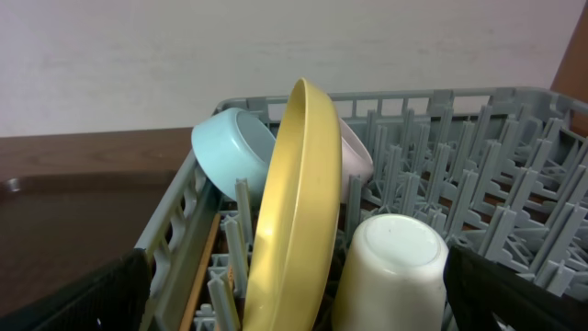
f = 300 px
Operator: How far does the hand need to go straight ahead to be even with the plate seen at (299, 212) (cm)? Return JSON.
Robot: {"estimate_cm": 1.8}
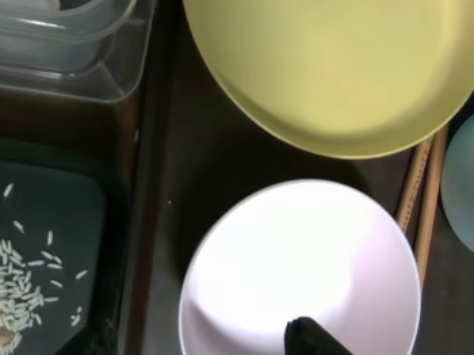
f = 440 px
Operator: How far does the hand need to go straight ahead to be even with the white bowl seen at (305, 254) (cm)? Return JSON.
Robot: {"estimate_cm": 13.3}
